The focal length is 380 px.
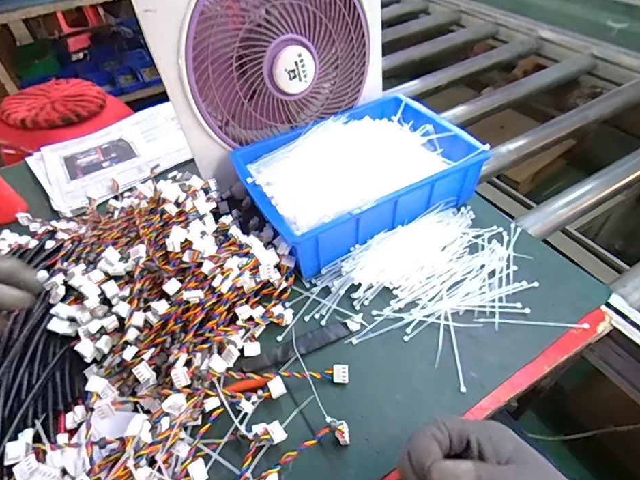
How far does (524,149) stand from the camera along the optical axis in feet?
2.307

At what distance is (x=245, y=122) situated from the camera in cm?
52.9

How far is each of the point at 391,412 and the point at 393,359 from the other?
5.5 cm

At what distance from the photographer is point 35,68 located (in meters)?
1.812

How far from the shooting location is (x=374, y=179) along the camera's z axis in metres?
0.499

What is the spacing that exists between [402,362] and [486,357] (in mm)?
87

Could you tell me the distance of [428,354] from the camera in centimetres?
41.3

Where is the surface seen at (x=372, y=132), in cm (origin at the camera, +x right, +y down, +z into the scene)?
(7.6, -15.7, 56.4)

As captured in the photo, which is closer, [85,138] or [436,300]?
[436,300]

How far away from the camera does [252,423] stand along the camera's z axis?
364mm

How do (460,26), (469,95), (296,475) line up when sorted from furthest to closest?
(469,95)
(460,26)
(296,475)

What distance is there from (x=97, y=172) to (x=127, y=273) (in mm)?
328

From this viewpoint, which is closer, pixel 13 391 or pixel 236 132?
pixel 13 391

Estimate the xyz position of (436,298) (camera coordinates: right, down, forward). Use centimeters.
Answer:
(13.6, 6.8, 45.1)

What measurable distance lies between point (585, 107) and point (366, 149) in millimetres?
554

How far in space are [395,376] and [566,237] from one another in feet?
2.114

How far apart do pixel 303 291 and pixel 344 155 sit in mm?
195

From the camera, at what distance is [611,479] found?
35.96 inches

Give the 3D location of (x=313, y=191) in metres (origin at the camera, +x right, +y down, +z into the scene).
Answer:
(-0.008, -0.060, 0.475)

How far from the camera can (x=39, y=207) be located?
0.608m

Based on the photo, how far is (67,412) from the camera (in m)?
0.363

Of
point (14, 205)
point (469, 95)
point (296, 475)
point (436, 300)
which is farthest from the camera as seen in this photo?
point (469, 95)

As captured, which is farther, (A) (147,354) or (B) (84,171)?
(B) (84,171)
